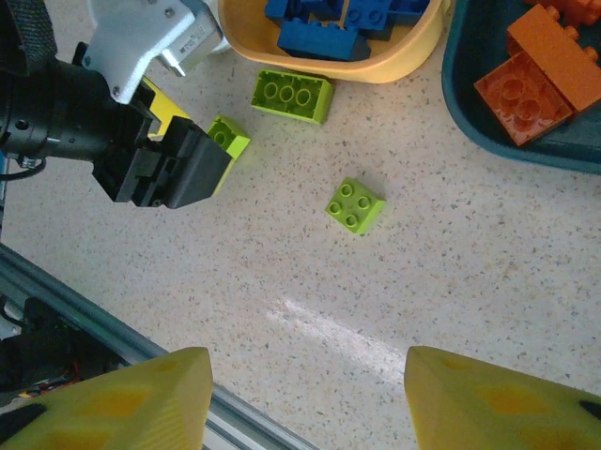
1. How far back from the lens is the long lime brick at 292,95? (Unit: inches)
11.5 inches
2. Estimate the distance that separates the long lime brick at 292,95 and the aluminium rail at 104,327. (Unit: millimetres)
367 millimetres
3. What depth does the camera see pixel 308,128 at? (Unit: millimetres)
310 millimetres
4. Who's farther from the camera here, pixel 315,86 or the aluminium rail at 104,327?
the aluminium rail at 104,327
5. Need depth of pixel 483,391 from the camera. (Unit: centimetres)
6.9 centimetres
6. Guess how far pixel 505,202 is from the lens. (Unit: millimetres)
243 millimetres
